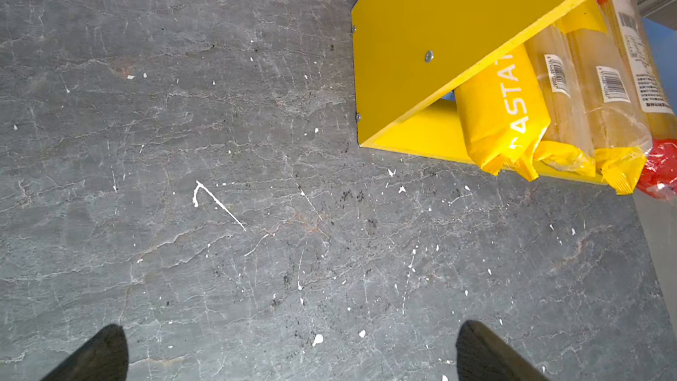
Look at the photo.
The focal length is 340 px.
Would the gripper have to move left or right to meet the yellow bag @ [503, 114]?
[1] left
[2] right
2
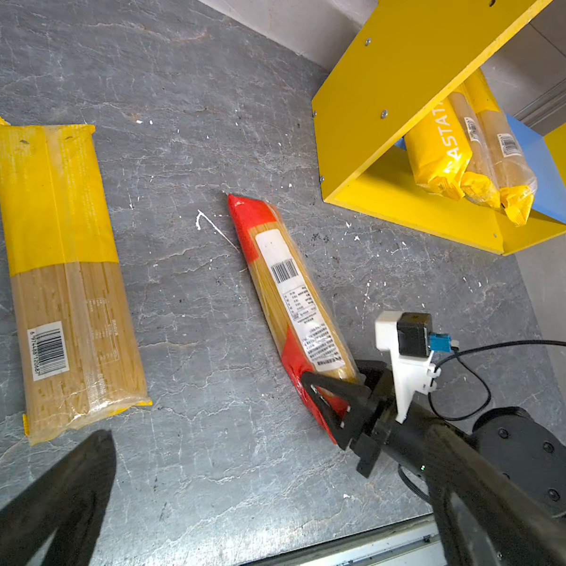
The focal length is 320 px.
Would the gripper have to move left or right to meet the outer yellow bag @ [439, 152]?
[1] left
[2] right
2
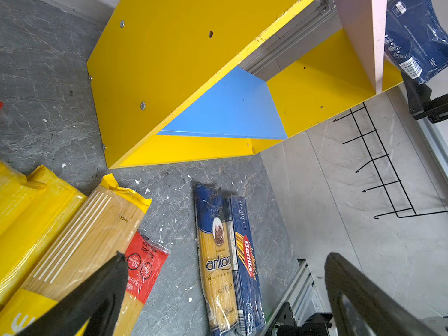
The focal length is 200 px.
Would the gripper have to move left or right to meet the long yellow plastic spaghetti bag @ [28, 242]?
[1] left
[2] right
1
